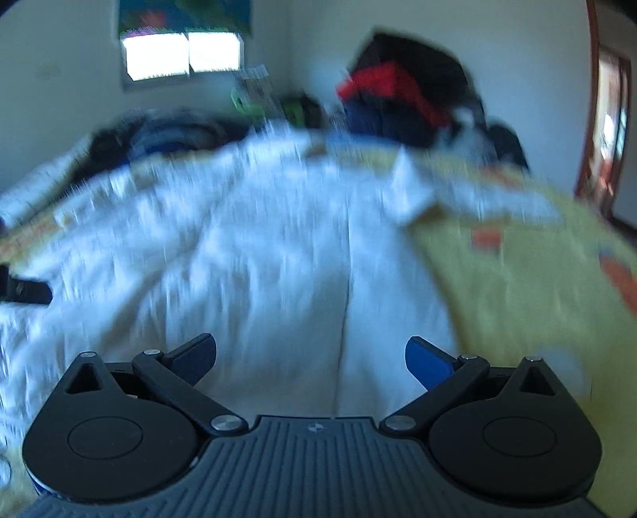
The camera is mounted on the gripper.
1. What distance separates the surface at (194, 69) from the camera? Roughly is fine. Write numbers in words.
One thousand eight hundred ten millimetres
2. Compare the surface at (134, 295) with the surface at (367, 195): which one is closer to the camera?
The surface at (134, 295)
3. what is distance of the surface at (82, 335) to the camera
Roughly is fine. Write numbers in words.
One hundred eighty-seven millimetres
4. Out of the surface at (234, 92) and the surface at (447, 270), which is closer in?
The surface at (447, 270)
